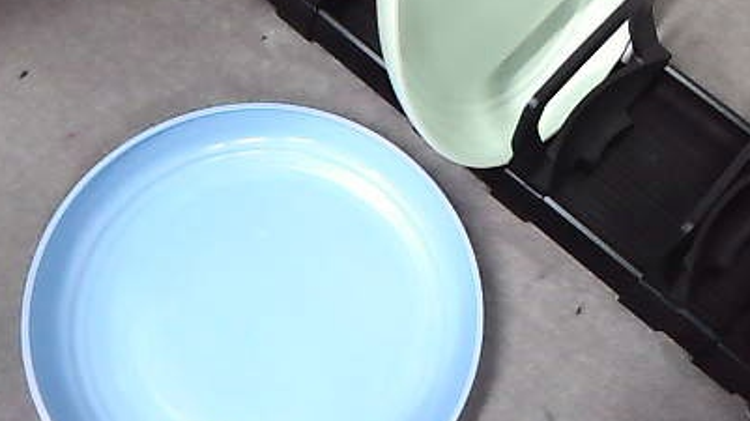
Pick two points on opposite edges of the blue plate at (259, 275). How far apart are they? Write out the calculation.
Physical size ≈ 19.9 cm
Opposite edges: (43, 239), (465, 397)
Apparent size = sqrt((465 - 43)^2 + (397 - 239)^2) = 451 px
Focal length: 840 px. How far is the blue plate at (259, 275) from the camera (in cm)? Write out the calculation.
Depth = focal length * physical size / apparent size = 840 * 19.9 / 451 = 37.1 cm
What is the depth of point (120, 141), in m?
0.423
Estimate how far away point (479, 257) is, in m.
0.416
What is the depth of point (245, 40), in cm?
44.8
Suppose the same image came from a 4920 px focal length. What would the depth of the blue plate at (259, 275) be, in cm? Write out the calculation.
Depth = focal length * physical size / apparent size = 4920 * 19.9 / 451 = 217.1 cm
